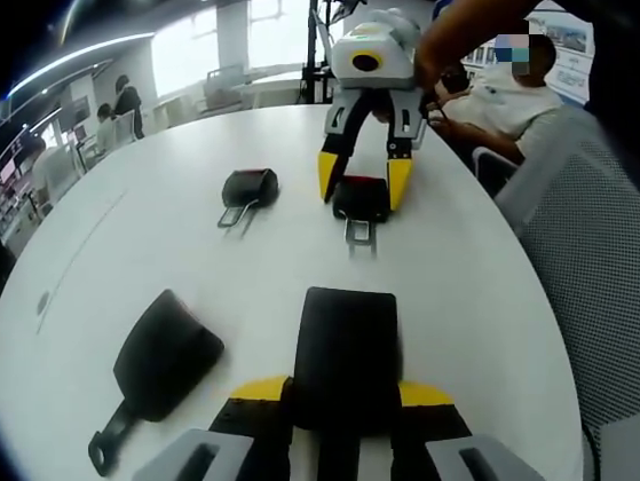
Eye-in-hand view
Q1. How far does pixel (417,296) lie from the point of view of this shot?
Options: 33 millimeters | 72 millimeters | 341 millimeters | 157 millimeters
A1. 157 millimeters

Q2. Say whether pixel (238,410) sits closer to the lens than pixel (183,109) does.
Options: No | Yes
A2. Yes

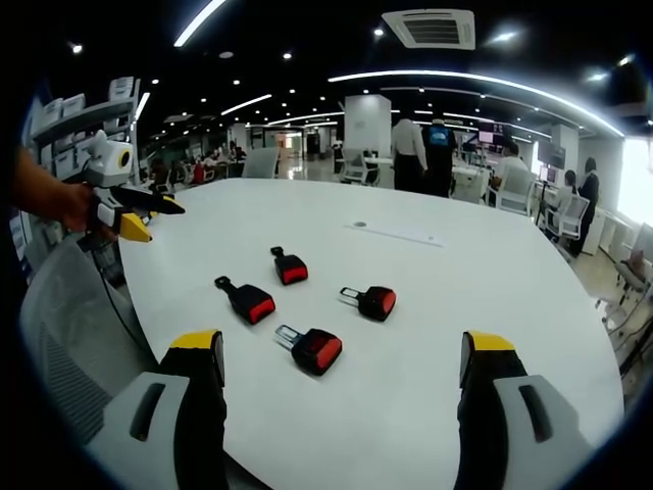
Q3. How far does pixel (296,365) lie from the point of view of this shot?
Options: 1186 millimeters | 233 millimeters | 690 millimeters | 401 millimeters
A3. 233 millimeters

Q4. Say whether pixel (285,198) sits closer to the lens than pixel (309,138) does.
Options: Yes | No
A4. Yes

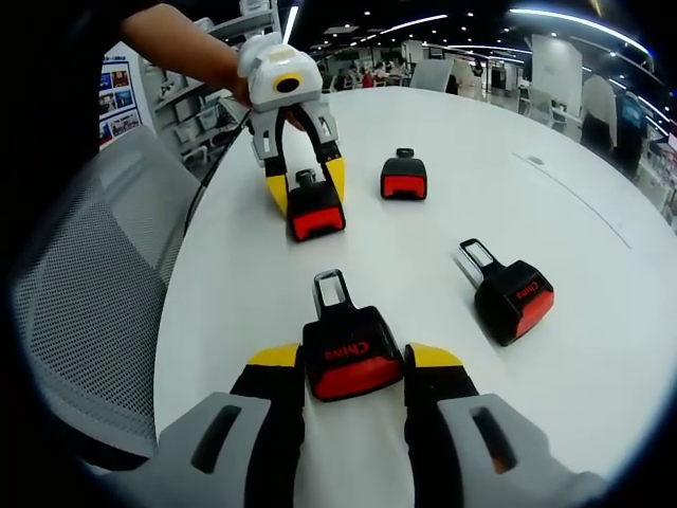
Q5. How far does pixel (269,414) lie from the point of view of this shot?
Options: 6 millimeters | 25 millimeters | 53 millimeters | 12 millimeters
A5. 53 millimeters

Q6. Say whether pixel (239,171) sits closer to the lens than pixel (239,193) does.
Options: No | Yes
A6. No

